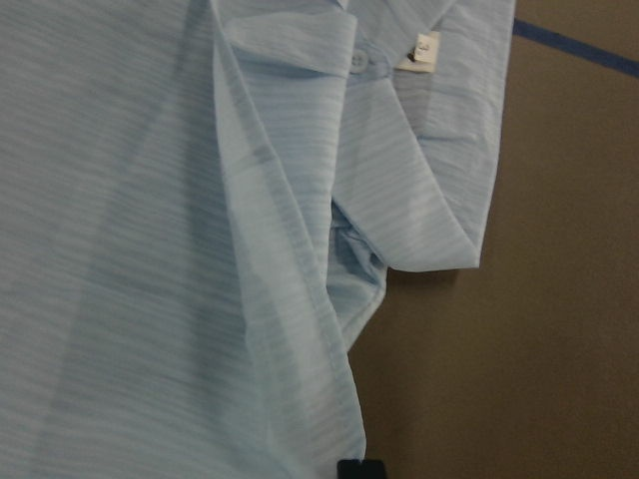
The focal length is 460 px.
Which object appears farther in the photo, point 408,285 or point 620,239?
point 620,239

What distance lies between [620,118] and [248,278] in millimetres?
226

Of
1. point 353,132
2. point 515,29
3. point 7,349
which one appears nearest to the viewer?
point 7,349

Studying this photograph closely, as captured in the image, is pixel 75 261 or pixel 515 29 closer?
pixel 75 261

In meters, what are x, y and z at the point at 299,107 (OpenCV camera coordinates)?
(-0.010, -0.060, 0.213)

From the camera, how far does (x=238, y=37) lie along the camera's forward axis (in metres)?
0.217

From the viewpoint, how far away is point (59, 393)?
0.609 ft

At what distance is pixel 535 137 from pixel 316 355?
17.1 cm

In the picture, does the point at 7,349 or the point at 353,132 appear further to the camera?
the point at 353,132

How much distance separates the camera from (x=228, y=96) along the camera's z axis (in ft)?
0.668

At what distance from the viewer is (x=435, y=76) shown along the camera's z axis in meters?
0.241

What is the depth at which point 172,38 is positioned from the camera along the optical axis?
8.75 inches

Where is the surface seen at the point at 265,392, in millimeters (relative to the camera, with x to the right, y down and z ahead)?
(-20, 56, 166)

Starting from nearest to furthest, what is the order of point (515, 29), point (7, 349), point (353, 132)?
point (7, 349) → point (353, 132) → point (515, 29)

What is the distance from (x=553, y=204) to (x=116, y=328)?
21.9cm

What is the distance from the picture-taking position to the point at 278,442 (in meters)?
0.163

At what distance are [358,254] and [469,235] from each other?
56 mm

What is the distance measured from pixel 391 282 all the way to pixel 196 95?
12.8cm

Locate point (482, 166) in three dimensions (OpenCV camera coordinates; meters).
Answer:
(0.083, -0.037, 0.236)

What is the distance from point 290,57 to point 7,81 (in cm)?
12.9

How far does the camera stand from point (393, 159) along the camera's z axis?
0.225m

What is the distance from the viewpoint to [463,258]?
217mm

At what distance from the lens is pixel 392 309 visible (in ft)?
0.713
